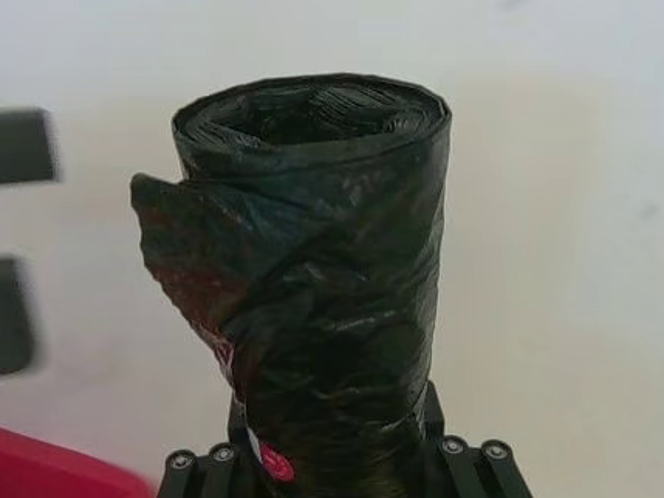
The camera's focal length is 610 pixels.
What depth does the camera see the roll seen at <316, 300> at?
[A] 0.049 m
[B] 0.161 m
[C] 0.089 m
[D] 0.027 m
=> C
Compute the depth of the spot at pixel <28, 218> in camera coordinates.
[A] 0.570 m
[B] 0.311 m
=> B
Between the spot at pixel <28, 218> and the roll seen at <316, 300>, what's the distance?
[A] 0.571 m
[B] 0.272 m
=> B
